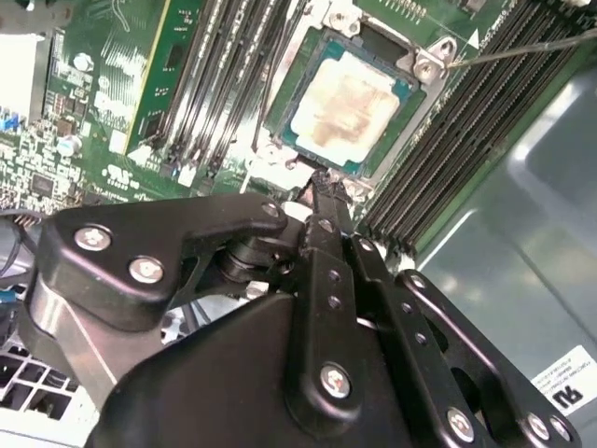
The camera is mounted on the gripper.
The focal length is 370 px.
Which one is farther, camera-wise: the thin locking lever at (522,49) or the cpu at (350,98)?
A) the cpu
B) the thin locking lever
A

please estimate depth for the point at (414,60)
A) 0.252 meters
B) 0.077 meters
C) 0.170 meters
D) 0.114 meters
C

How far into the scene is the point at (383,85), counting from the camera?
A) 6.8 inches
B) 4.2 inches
A

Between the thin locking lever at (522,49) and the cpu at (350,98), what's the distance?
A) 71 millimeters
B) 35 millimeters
A

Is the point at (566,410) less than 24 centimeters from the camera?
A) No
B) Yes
B

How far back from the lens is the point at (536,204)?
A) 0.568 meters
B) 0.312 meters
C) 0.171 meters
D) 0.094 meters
C

